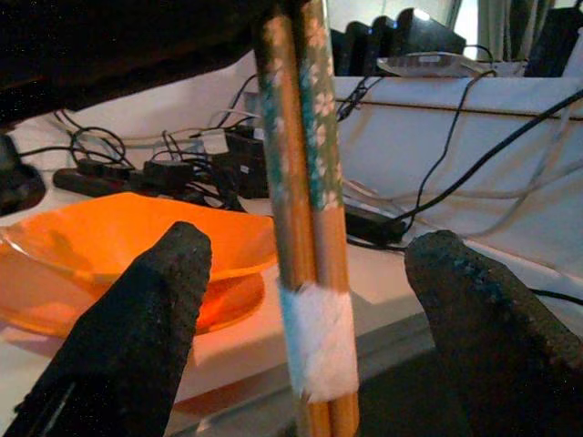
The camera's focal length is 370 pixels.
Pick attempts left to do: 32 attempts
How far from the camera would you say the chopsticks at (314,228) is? 7.5 cm
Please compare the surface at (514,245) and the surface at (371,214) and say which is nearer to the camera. the surface at (514,245)
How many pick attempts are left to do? 32 attempts
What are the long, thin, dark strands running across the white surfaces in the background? They are black cables.
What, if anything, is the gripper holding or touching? The gripper's fingers aren't clearly holding anything, though a pair of sticks stands upright between them.
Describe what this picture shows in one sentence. Two dark gripper fingers frame a pair of patterned wooden chopsticks bound with a pale band, with orange dishes, black cables and dark electronic equipment on white surfaces behind.
